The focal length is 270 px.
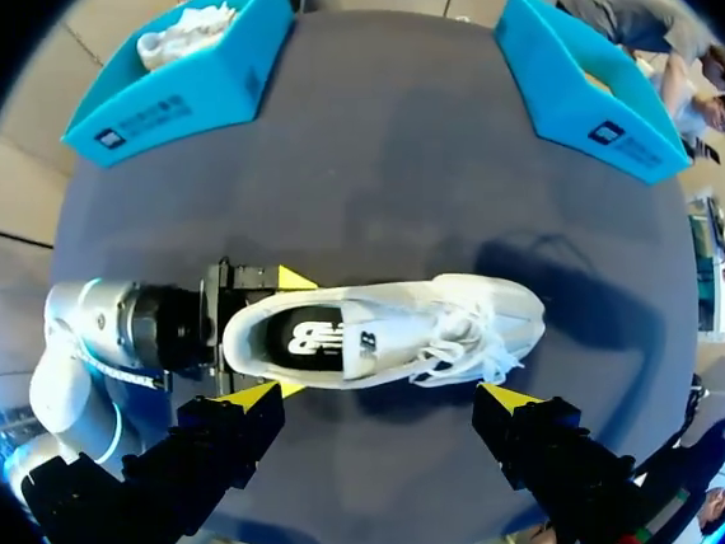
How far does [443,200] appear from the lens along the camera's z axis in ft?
0.951

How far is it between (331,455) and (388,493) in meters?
0.091

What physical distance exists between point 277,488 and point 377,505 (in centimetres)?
12.9

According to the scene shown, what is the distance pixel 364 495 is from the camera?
9.59 inches

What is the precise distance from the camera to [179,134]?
0.980 feet

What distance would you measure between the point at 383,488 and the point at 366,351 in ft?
0.738

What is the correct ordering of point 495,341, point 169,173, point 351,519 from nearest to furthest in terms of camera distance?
1. point 495,341
2. point 351,519
3. point 169,173

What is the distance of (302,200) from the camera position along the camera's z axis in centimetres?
29.1

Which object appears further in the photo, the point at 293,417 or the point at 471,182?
the point at 471,182

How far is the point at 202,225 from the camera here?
28.9cm

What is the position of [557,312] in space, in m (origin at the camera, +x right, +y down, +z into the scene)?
(0.247, 0.047, 0.271)

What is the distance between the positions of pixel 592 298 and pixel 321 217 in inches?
14.87

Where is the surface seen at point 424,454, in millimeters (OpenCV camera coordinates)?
(69, 210, 251)

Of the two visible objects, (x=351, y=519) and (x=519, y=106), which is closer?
(x=351, y=519)

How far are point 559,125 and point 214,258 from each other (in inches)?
19.43

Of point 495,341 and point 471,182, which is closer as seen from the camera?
point 495,341

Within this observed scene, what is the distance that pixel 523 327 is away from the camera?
0.211m

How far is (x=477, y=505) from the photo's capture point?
0.772 feet

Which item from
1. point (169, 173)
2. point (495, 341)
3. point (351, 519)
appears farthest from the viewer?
point (169, 173)

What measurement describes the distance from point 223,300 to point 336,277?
118 millimetres

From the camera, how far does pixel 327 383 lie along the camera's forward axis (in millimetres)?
179

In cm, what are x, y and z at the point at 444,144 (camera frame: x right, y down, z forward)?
(10.0, -16.3, 30.0)

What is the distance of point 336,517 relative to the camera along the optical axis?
0.238 meters
